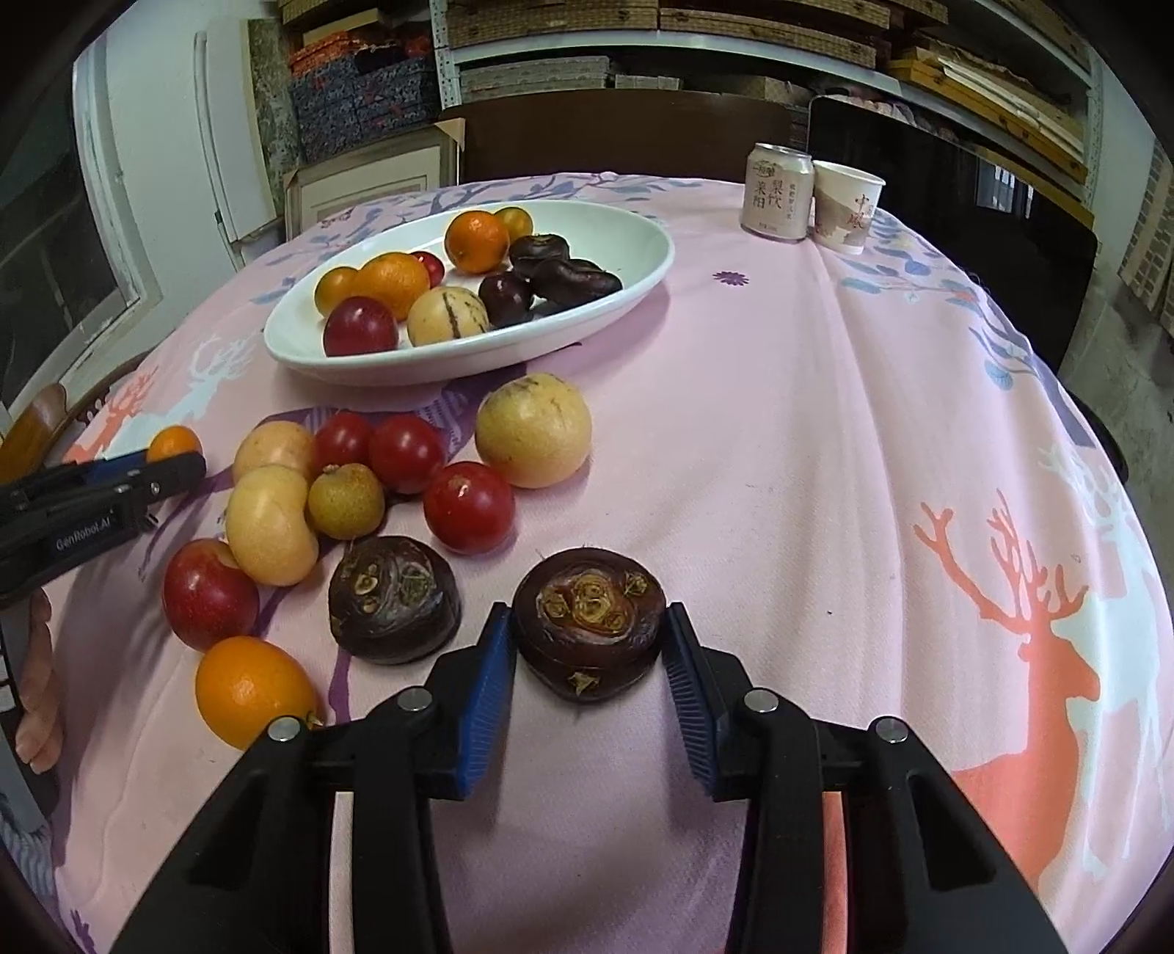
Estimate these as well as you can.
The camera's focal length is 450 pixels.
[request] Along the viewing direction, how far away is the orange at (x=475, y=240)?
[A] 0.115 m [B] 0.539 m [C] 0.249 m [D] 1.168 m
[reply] C
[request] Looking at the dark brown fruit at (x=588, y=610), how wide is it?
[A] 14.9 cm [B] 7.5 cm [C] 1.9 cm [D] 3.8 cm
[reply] D
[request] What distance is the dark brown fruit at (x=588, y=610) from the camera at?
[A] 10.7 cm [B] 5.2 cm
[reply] A
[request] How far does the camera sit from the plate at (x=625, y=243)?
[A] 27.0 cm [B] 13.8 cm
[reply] A
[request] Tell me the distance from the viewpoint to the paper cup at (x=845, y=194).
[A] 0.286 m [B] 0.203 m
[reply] A
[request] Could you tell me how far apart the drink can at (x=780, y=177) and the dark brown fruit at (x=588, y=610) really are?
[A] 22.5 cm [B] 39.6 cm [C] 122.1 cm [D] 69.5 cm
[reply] B
